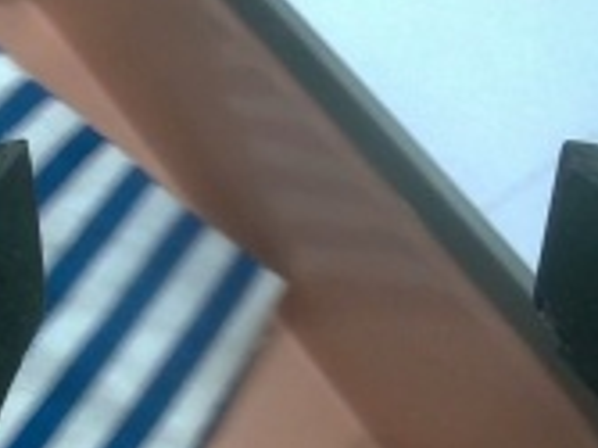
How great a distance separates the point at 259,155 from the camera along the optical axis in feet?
0.67

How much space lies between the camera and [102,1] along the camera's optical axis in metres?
0.23

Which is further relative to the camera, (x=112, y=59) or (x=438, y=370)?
(x=112, y=59)

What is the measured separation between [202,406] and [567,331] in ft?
0.42

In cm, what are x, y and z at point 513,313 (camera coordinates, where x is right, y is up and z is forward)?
(4.2, -1.8, 15.6)

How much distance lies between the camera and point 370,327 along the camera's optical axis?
19.9 centimetres

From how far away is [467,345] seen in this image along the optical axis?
0.17 metres

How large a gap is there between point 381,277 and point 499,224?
9.5cm

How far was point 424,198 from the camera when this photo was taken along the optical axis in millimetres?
162

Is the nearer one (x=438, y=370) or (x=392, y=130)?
(x=392, y=130)

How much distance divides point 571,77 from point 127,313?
0.19 m

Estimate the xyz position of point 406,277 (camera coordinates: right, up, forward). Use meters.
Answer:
(0.024, -0.012, 0.179)

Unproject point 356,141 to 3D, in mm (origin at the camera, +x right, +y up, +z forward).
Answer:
(12, 18, 171)

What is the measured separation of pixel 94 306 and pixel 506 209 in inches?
5.57

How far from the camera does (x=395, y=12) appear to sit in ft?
1.01

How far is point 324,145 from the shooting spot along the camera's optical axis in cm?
18.1

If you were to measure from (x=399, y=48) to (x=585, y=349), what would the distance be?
0.21m

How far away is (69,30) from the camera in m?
0.26

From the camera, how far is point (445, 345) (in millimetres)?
178

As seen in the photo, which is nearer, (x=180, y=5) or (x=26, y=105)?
(x=180, y=5)

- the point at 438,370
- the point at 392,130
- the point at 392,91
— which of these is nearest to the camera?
the point at 392,130

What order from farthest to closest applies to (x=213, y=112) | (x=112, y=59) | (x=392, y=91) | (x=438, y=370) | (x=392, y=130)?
(x=392, y=91), (x=112, y=59), (x=213, y=112), (x=438, y=370), (x=392, y=130)
